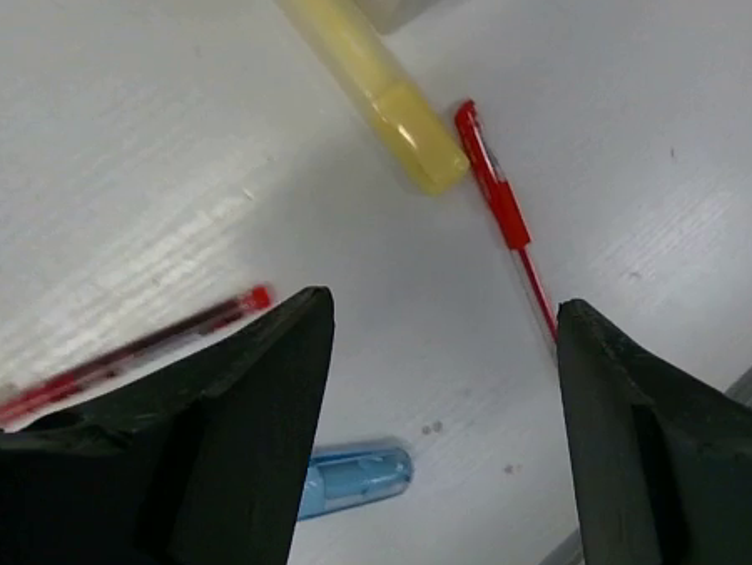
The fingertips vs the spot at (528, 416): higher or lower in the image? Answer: higher
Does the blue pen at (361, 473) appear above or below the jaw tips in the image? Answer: below
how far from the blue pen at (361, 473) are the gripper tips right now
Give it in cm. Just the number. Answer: 14.4
